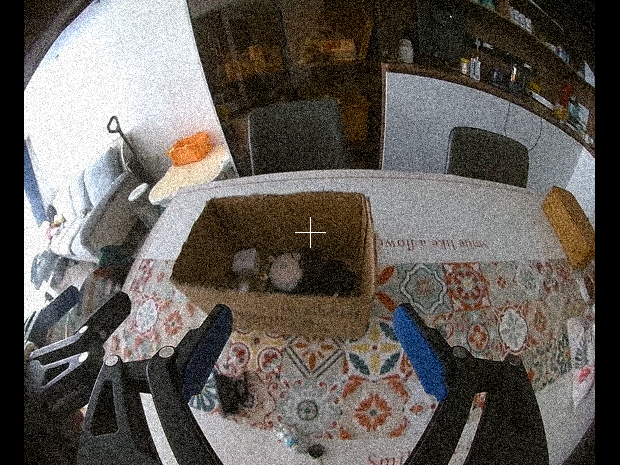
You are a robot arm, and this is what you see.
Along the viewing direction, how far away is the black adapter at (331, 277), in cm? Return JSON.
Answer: {"answer_cm": 33}
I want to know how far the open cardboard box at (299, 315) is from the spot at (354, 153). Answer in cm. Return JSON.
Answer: {"answer_cm": 114}
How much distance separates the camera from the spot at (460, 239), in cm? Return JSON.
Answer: {"answer_cm": 39}
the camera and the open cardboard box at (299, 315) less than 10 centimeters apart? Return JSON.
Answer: {"answer": false}
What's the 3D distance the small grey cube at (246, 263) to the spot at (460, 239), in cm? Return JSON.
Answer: {"answer_cm": 42}
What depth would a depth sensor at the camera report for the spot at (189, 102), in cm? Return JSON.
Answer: {"answer_cm": 114}
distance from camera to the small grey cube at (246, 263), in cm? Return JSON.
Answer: {"answer_cm": 36}
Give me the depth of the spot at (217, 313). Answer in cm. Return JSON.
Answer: {"answer_cm": 10}
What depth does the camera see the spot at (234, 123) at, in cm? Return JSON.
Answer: {"answer_cm": 104}
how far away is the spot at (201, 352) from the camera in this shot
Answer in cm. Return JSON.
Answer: {"answer_cm": 7}
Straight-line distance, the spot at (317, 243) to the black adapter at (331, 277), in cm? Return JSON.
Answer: {"answer_cm": 6}
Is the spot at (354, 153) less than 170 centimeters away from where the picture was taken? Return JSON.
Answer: {"answer": true}
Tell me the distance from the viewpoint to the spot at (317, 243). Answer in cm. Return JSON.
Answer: {"answer_cm": 36}
